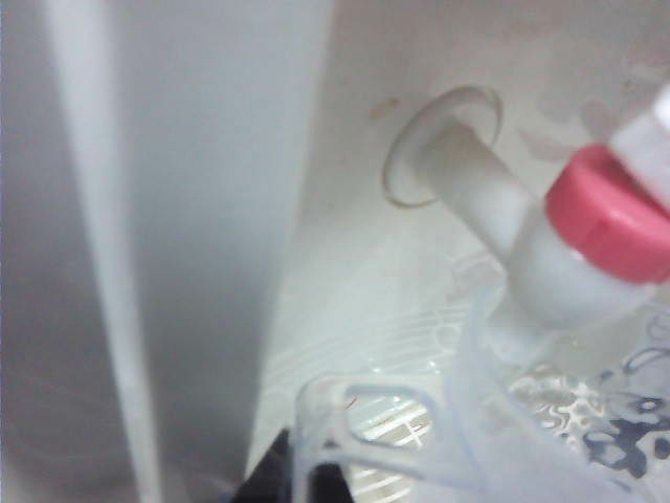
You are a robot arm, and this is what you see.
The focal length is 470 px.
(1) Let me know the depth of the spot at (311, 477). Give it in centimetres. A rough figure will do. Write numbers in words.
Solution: eight centimetres
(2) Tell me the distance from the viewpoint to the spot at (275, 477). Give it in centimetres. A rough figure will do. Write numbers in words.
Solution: eight centimetres
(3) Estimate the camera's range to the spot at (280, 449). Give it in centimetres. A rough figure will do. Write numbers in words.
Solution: nine centimetres
